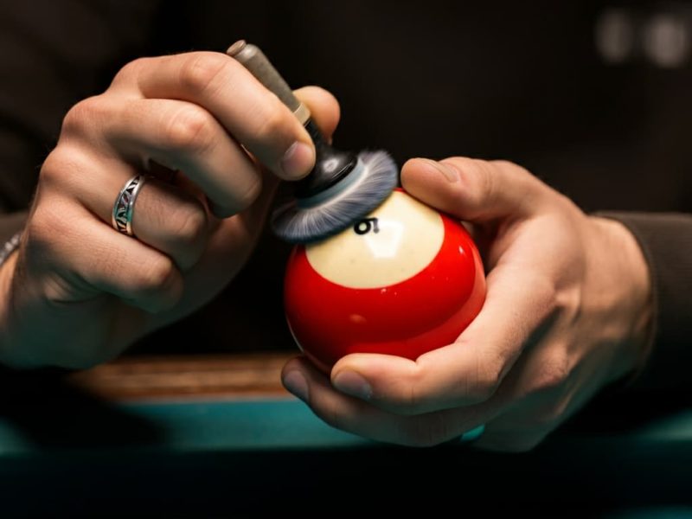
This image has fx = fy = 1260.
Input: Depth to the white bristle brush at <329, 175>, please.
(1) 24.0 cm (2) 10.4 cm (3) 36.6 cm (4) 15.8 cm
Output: (3) 36.6 cm
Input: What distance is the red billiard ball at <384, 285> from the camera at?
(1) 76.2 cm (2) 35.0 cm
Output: (2) 35.0 cm
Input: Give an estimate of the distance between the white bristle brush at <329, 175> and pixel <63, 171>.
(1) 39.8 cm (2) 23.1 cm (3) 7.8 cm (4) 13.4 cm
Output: (3) 7.8 cm
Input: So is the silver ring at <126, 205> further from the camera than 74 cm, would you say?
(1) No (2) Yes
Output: (1) No
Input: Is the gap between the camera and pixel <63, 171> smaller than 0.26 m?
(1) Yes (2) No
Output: (2) No
